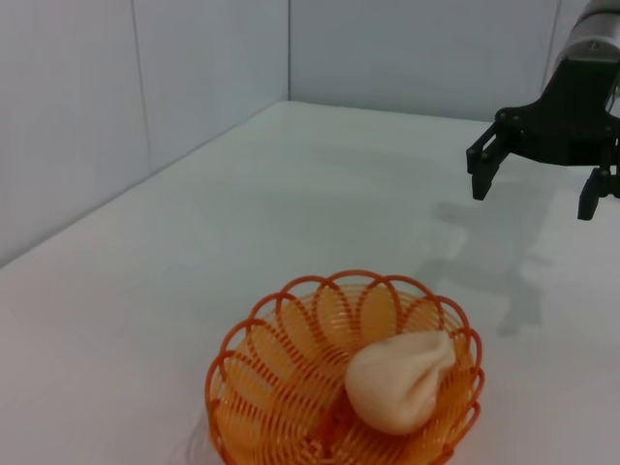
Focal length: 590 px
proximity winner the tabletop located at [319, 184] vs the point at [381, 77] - The tabletop located at [319, 184].
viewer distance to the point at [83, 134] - 21.8 in.
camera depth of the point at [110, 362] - 15.3 in.
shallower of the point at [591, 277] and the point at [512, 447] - The point at [512, 447].
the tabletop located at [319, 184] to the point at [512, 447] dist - 14.9 in.
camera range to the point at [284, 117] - 34.3 in.
